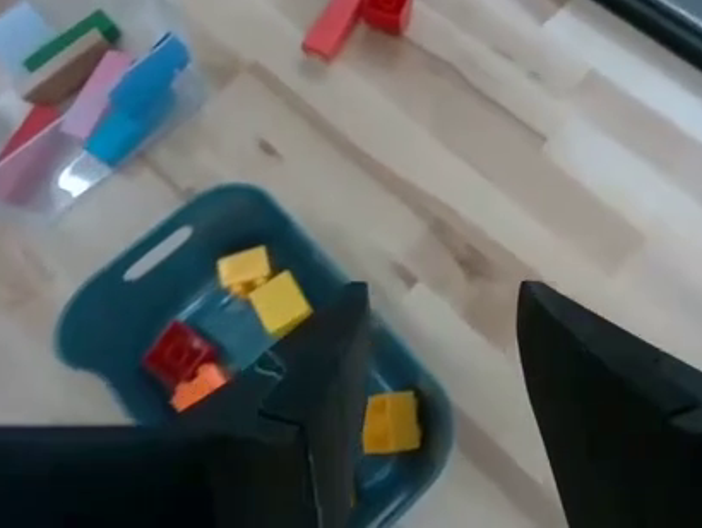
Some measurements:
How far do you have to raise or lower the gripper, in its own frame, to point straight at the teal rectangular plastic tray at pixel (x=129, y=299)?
11.0 centimetres down
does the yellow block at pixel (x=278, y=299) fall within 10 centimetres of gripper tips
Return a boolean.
False
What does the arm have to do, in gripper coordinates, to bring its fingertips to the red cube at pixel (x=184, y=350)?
15.0 centimetres left; 14.9 centimetres down; 20.5 centimetres forward
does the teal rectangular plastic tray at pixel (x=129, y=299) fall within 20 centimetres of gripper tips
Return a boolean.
False
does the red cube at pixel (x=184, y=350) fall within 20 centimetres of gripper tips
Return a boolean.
False
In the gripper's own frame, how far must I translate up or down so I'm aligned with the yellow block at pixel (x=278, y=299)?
11.7 centimetres down
